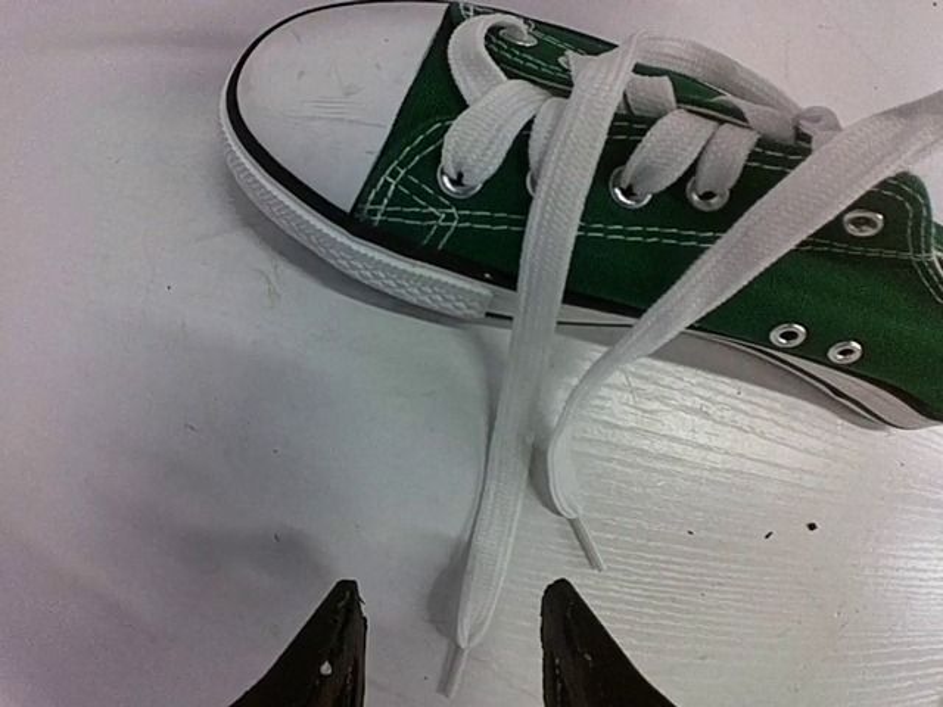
> how far r the fingers from the shoe at pixel <486, 162>
approximately 87 mm
> Estimate the sideways and vertical offset of the white rubber toe cap from the gripper's line of sight.
32 mm left, 96 mm up
> In gripper-forward terms, how far away is the white rubber toe cap from the tips?
approximately 55 mm
